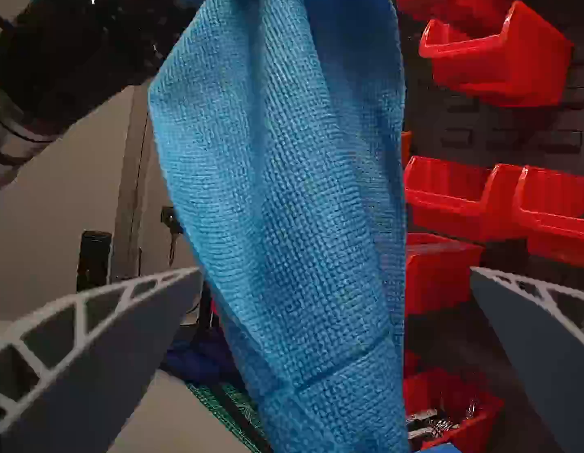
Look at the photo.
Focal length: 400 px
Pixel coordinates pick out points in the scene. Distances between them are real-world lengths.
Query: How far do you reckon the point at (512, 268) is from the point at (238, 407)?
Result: 46.3 cm
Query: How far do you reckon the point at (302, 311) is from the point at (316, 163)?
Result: 5.1 cm
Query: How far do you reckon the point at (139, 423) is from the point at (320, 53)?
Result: 58.8 cm
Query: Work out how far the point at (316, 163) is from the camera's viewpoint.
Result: 14.0 cm
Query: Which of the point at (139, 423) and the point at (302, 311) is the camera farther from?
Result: The point at (139, 423)
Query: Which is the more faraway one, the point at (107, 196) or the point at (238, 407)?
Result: The point at (107, 196)
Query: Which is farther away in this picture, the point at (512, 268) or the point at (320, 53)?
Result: The point at (512, 268)
